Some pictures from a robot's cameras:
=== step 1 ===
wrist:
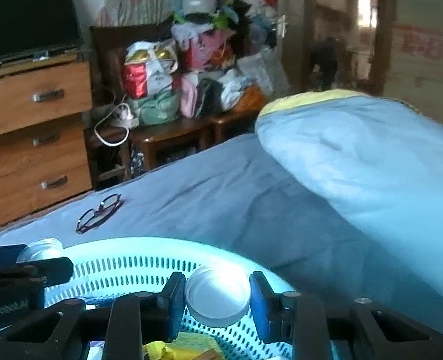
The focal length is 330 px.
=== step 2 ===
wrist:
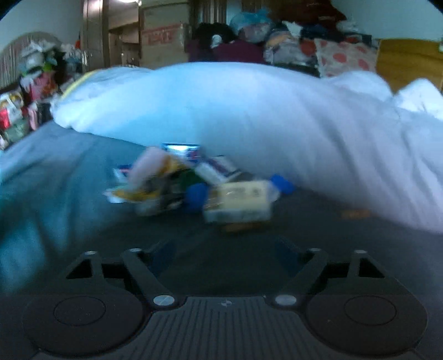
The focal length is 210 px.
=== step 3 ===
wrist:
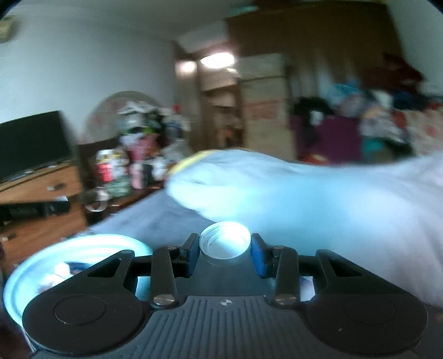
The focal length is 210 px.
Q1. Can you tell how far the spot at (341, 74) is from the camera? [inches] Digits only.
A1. 59.5

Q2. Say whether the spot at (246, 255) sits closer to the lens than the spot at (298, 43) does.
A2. yep

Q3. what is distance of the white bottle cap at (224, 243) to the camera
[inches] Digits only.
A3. 5.1

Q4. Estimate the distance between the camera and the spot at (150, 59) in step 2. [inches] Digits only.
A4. 53.1

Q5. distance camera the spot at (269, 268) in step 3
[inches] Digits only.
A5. 3.8

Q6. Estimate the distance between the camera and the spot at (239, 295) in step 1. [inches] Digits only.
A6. 4.9

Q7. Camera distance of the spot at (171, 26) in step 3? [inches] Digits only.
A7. 71.6

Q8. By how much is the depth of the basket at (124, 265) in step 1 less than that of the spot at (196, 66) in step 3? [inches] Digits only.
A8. 83.2

